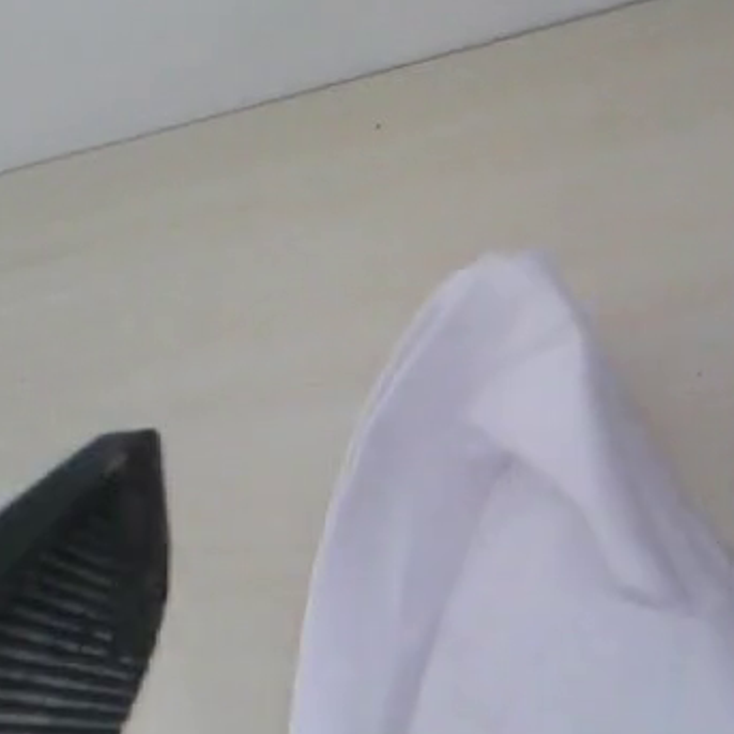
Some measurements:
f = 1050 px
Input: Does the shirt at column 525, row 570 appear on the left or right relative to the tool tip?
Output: Right.
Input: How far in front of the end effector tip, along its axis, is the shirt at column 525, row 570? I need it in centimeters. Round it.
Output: Around 9 centimeters.
